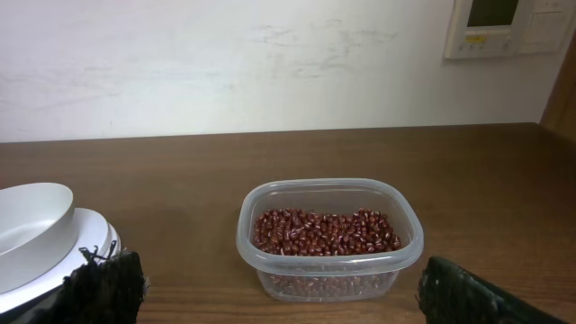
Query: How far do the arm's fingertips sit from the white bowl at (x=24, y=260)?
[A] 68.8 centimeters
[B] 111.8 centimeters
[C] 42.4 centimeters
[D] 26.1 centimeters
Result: [D]
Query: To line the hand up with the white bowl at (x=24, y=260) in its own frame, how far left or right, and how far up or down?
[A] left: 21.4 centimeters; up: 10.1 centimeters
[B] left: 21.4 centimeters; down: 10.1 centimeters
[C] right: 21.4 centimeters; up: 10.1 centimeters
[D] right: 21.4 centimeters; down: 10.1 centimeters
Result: [B]
